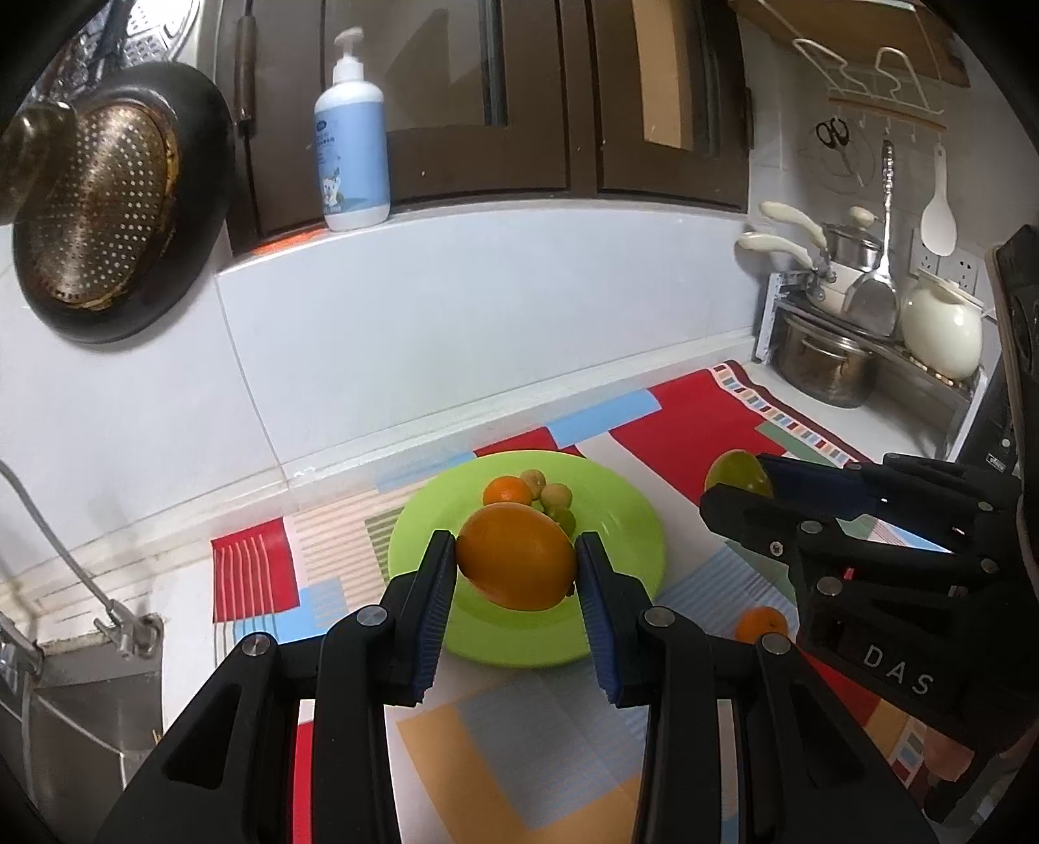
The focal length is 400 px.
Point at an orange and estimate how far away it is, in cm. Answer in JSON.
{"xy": [510, 549], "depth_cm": 10.6}
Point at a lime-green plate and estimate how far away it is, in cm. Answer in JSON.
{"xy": [485, 631], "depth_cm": 25.0}
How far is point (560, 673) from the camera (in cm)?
23.3
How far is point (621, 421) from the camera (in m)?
0.46
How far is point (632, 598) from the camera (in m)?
0.09
